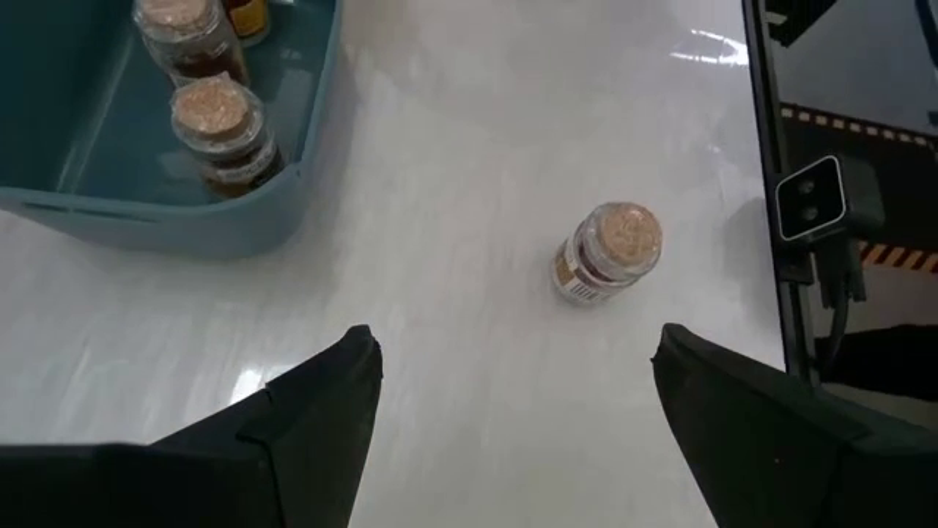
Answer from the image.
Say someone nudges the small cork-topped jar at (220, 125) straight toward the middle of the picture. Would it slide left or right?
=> Right.
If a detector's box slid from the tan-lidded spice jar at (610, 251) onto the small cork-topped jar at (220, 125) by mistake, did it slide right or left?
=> Left.
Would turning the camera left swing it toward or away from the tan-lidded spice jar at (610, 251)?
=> Away from.
